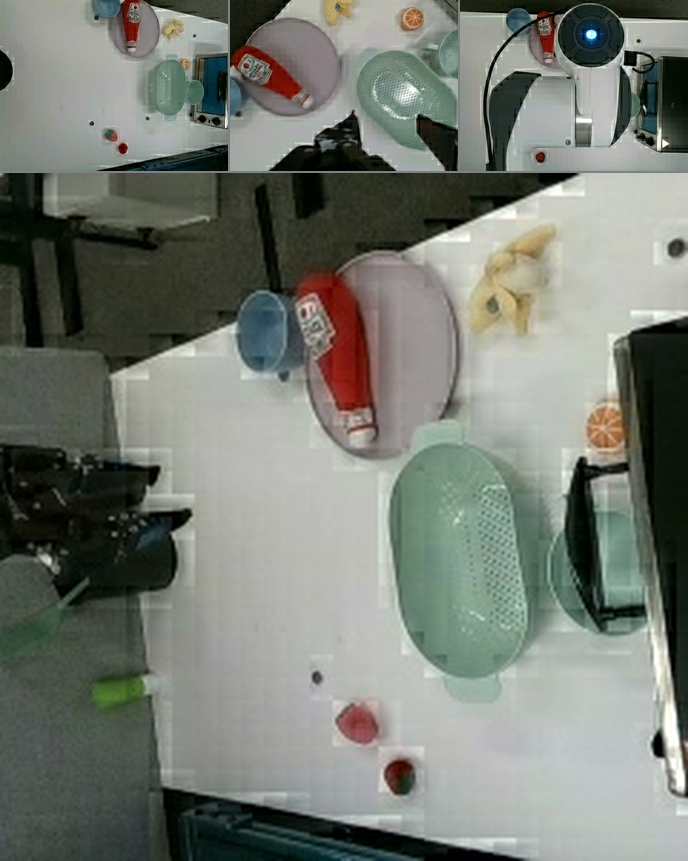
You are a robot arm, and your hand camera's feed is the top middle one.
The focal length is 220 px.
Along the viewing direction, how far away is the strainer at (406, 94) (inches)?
21.6in

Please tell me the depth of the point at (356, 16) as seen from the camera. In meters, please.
0.588m

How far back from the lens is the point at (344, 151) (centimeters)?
10.4cm

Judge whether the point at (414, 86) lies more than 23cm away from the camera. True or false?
true

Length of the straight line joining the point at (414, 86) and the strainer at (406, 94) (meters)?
0.028m

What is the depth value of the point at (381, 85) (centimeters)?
54.9cm

